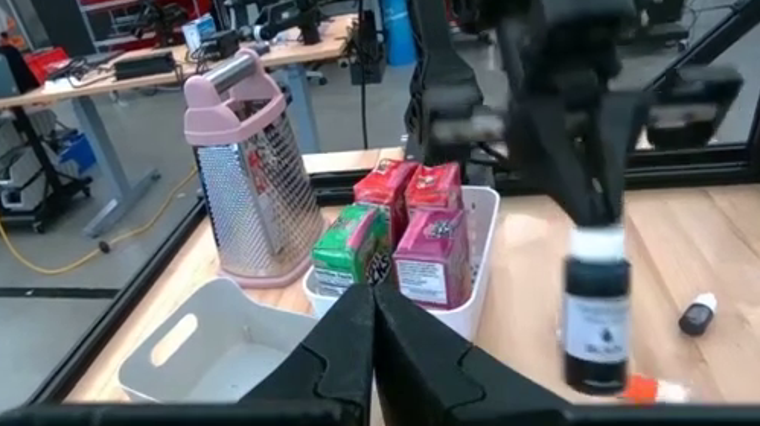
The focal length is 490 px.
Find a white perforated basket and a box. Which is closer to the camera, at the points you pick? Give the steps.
White perforated basket: pixel (482, 198), depth ≈ 52.0 cm
Box: pixel (380, 189), depth ≈ 46.5 cm
Compare the depths: 46.5 < 52.0
Closer to the camera: box
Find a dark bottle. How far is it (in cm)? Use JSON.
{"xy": [596, 265], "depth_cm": 27.1}
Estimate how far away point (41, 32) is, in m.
4.832
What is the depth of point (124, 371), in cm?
39.5
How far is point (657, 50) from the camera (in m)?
3.513
